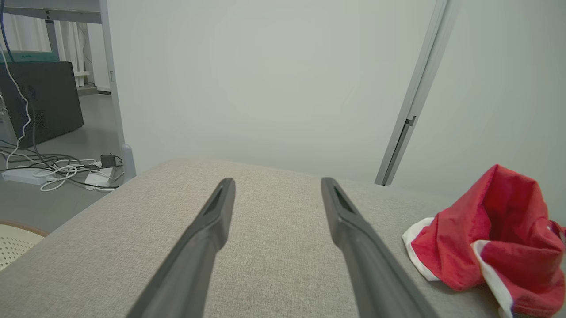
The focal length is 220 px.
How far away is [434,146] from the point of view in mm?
740

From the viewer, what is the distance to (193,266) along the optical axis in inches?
2.47

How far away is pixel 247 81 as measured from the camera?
27.63 inches

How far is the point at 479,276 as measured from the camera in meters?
0.23

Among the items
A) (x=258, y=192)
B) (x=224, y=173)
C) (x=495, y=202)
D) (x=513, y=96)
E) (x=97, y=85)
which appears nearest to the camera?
(x=495, y=202)

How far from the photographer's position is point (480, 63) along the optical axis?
24.73 inches

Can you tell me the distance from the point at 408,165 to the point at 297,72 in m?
0.51

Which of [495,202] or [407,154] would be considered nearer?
[495,202]

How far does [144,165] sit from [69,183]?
432 millimetres

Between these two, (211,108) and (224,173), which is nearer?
(224,173)

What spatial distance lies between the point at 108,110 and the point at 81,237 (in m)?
2.35

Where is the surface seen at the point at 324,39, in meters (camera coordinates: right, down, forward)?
(0.124, -0.343, 0.641)

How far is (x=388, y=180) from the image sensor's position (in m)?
0.81

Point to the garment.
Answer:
[495,239]

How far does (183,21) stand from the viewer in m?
0.65

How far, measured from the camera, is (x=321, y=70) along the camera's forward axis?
2.213ft

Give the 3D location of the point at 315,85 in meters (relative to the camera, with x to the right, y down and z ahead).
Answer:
(0.103, -0.219, 0.692)

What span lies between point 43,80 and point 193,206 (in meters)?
1.64
